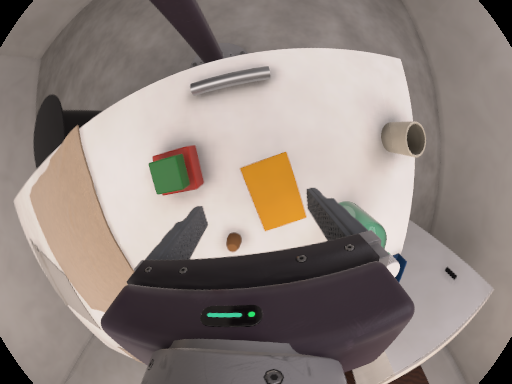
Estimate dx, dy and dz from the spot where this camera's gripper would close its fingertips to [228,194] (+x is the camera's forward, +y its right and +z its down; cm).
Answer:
(5.9, -3.7, -1.3)

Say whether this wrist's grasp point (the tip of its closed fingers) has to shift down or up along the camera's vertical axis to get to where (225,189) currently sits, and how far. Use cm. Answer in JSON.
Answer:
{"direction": "up", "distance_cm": 2.0}

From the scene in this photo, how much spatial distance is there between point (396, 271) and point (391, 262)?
0.02 m

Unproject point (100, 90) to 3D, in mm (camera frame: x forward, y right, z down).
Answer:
(808, -1177, -768)

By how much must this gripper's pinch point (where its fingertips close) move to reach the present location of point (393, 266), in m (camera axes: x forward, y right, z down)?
(-0.061, 0.134, 0.055)

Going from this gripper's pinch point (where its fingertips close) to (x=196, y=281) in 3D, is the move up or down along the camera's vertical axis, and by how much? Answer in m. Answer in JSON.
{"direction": "down", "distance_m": 0.018}

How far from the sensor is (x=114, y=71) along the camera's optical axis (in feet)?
2.53

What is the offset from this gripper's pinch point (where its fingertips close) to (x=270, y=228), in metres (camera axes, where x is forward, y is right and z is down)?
(0.070, 0.022, 0.037)

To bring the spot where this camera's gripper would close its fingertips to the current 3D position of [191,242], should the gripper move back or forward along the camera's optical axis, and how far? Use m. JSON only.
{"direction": "back", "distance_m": 0.042}

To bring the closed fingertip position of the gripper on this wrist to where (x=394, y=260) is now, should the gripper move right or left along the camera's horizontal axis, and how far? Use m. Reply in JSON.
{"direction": "right", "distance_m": 0.136}

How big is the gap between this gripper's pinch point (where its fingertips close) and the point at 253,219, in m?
0.07

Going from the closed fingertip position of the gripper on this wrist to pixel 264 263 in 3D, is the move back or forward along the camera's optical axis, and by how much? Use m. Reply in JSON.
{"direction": "back", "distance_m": 0.119}

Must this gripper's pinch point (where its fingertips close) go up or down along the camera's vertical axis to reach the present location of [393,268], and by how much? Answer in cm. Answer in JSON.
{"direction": "down", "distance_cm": 5.8}

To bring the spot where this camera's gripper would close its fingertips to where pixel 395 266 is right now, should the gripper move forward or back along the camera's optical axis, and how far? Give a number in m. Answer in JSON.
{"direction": "back", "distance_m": 0.061}

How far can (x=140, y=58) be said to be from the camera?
0.76m

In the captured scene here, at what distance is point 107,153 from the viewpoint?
0.745 ft

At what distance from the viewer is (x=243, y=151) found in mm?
226

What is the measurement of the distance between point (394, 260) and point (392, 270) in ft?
0.04

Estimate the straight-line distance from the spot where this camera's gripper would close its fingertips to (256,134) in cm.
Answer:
9.7
